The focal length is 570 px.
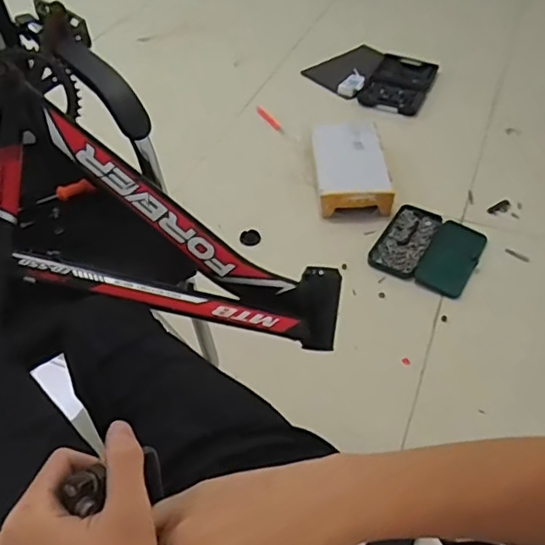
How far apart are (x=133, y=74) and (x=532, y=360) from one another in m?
1.820

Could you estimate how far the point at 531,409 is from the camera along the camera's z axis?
1.170 meters

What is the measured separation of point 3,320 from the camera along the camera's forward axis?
73.1 cm

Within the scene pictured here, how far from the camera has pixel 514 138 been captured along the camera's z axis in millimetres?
1825

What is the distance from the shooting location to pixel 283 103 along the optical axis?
74.13 inches

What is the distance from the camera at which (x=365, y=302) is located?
1350 millimetres

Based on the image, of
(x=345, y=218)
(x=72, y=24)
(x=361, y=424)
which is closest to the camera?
(x=72, y=24)

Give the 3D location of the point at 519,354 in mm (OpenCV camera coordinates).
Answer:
(537, 178, 1241)

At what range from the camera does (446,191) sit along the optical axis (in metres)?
1.626

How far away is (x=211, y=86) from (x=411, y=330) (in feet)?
4.087

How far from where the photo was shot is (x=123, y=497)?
0.988 feet

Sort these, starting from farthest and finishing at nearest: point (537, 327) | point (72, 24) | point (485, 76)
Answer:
point (485, 76) → point (537, 327) → point (72, 24)

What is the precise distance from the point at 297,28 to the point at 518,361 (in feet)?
5.501

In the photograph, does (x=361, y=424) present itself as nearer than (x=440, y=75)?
Yes

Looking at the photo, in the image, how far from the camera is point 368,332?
129.6cm

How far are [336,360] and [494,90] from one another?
1210 mm

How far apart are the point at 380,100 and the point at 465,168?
0.429m

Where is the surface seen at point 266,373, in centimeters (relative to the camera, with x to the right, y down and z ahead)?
(-1.1, 20.9, 118.1)

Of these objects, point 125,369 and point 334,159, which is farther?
point 334,159

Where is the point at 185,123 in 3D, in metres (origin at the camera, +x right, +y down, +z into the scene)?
(-0.306, -0.526, 2.010)

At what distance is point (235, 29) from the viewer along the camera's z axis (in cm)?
235.5

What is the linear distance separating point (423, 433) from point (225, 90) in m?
1.393

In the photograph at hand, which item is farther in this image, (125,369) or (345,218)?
(345,218)
